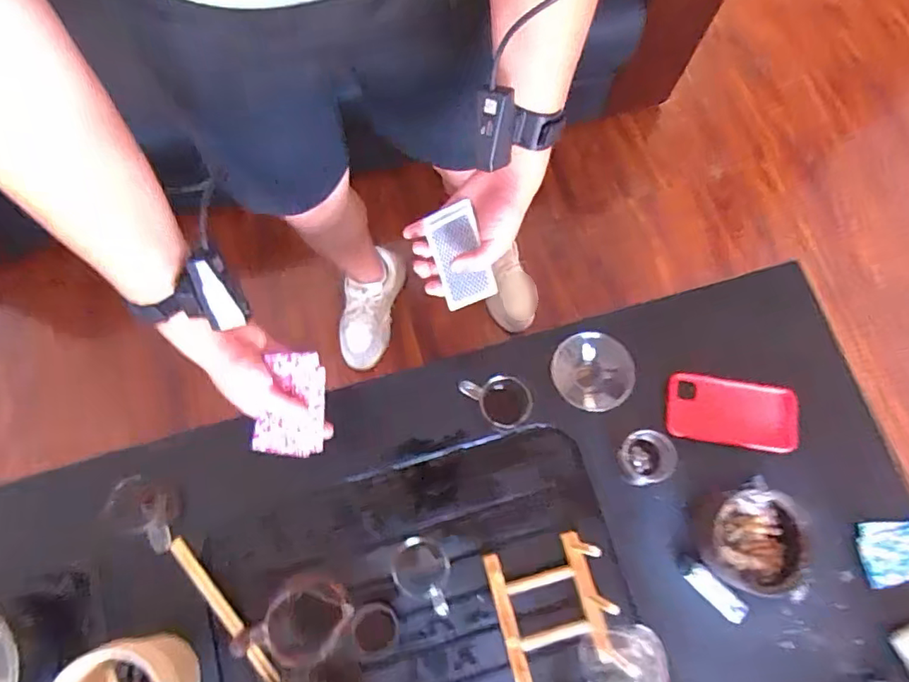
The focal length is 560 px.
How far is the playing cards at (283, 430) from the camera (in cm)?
57.2
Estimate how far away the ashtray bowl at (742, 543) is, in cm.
63.4
